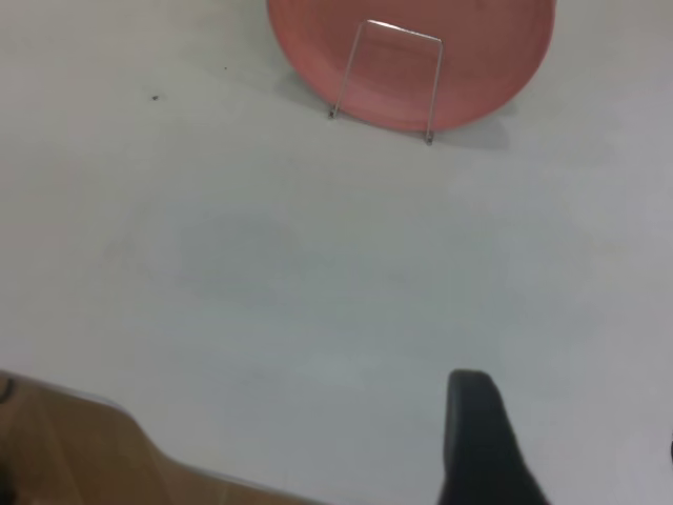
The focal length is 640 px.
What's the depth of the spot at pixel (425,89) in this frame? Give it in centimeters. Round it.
54cm or so.
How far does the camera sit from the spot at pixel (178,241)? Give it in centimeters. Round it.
It's 47cm away.
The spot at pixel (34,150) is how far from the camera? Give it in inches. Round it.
That's 20in.
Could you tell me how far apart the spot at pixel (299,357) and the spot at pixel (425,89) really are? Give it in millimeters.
Just about 251mm.
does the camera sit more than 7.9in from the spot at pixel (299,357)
Yes
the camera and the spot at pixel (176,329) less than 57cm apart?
Yes
